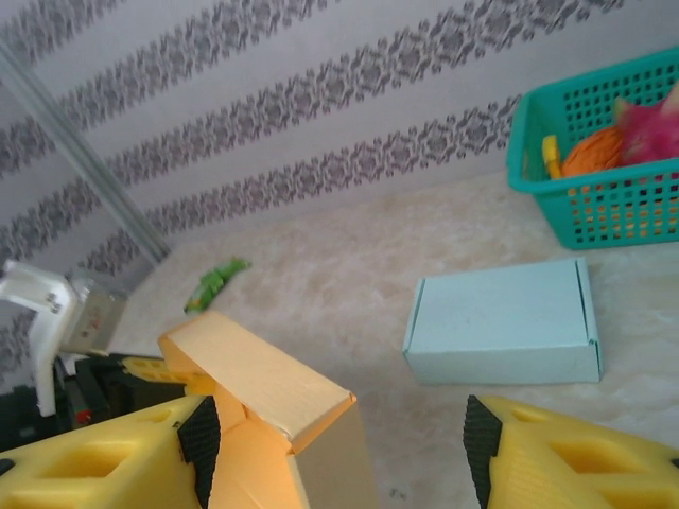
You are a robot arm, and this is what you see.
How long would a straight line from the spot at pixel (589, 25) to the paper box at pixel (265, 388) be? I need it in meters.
0.557 m

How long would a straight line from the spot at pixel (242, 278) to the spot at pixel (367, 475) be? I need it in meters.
0.530 m

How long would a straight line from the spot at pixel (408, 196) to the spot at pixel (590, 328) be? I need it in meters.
0.417 m

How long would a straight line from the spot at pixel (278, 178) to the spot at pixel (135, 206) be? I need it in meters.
0.384 m

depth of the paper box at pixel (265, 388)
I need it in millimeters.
208 mm

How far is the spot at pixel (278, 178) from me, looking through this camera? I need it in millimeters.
769 mm

